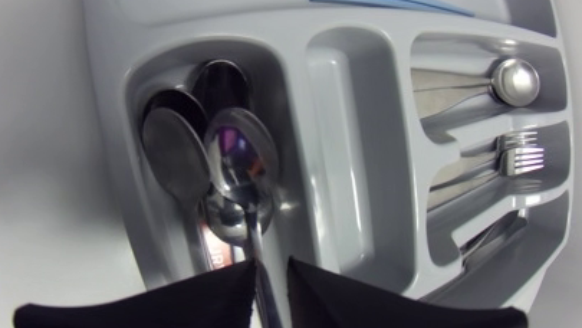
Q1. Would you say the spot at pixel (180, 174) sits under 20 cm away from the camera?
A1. Yep

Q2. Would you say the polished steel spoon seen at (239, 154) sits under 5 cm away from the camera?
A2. Nope

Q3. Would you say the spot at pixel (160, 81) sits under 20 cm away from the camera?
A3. Yep

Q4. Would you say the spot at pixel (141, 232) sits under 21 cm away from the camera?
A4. Yep

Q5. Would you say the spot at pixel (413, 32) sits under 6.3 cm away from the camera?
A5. Nope

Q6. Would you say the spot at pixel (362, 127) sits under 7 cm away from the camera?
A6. Nope

